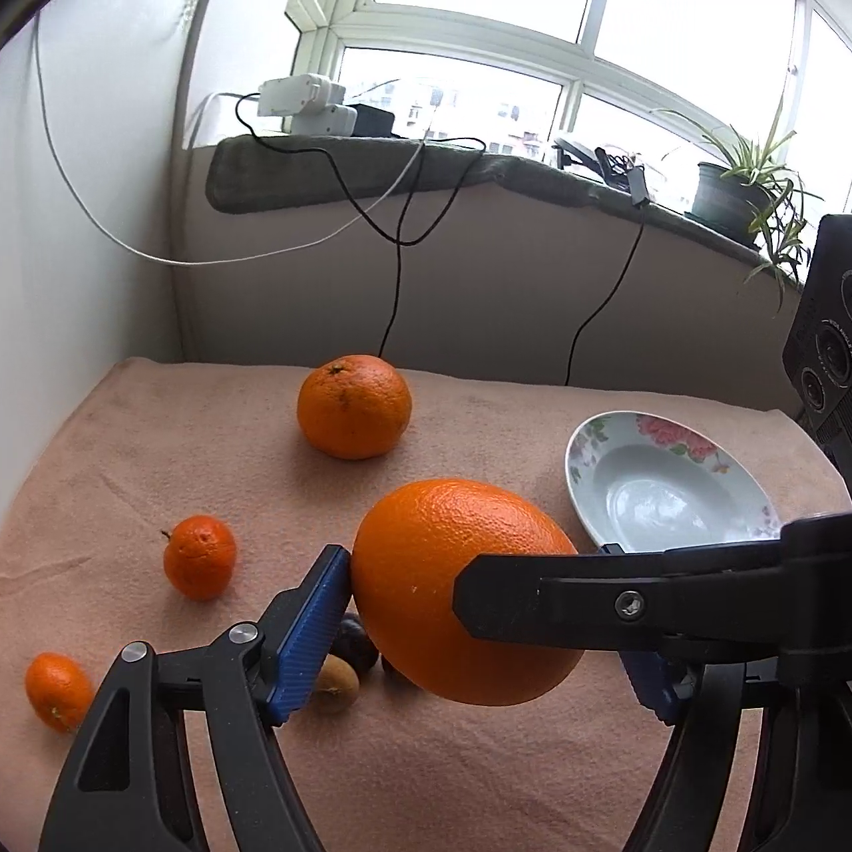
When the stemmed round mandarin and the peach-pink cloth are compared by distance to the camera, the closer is the stemmed round mandarin.
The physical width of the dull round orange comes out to 7cm.
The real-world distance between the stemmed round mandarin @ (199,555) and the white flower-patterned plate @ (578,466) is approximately 22cm.
